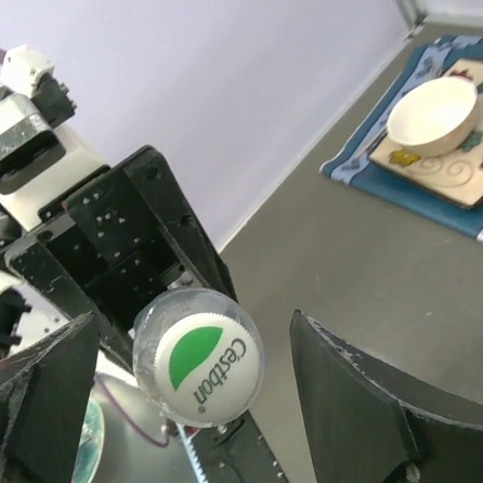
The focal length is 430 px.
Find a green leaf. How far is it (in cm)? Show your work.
Location: (197, 343)
Edges: (169, 373), (214, 327)
Size in pixels = √((214 - 169)² + (373 - 327)²) = 64 px
Real size ≈ 1.9 cm
Depth = focal length × real size / size in pixels = 430 × 1.9 / 64 = 12.8 cm
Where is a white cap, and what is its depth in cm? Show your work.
Location: (209, 362)
Edges: (209, 313), (209, 423)
Size in pixels = 423 - 313 = 110 px
Real size ≈ 3.4 cm
Depth = focal length × real size / size in pixels = 430 × 3.4 / 110 = 13.3 cm
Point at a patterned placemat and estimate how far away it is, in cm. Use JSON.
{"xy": [351, 168], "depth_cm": 73.3}
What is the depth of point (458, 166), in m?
0.591
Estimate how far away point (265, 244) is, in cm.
80.2
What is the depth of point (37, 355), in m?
0.100
